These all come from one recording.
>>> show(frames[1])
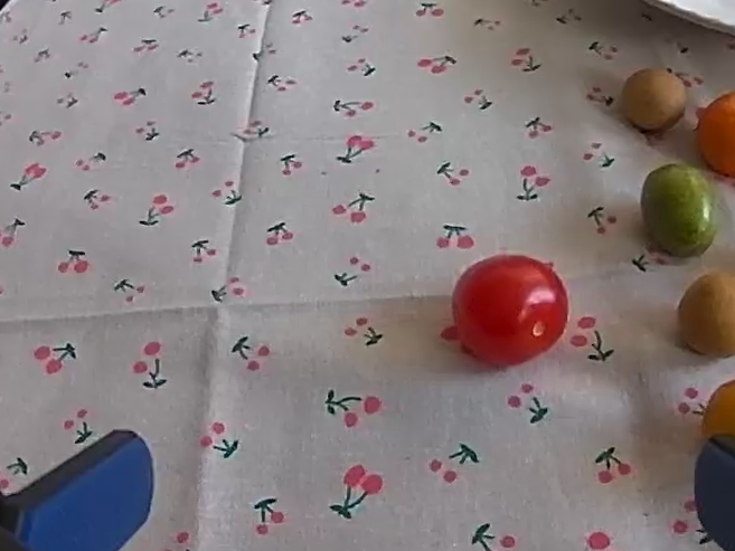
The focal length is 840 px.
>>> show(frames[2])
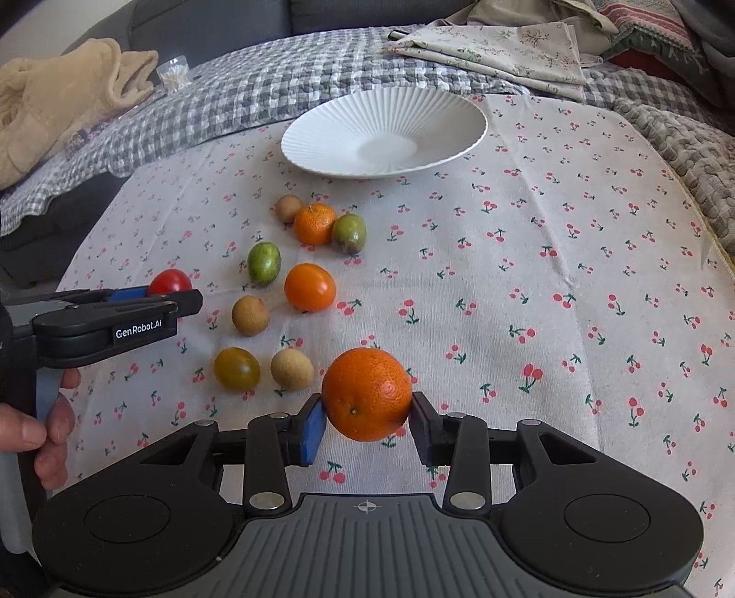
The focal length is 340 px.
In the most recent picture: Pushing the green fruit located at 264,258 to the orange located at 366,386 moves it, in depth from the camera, closer
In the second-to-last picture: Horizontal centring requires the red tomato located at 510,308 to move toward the left.
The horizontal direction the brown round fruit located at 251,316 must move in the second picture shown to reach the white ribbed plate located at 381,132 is right.
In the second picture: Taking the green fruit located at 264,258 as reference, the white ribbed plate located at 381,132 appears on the right side in the photo.
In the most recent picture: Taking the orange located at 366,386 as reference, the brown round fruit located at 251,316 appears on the left side in the photo.
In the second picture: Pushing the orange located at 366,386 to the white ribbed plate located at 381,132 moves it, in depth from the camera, farther
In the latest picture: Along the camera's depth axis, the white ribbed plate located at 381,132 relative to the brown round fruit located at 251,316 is farther.
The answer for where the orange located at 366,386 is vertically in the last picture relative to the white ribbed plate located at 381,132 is down.
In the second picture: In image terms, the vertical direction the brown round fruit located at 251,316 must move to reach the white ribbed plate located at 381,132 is up.
